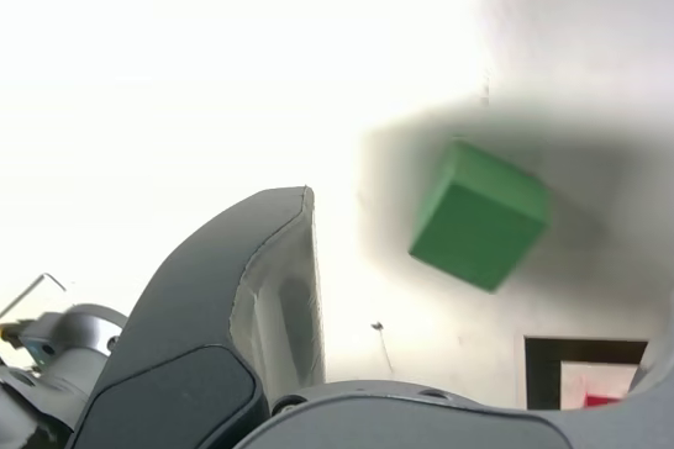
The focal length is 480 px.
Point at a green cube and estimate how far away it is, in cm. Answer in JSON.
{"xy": [485, 211], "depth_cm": 18.3}
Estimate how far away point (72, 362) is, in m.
0.35
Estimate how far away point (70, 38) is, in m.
0.24
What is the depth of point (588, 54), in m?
0.18
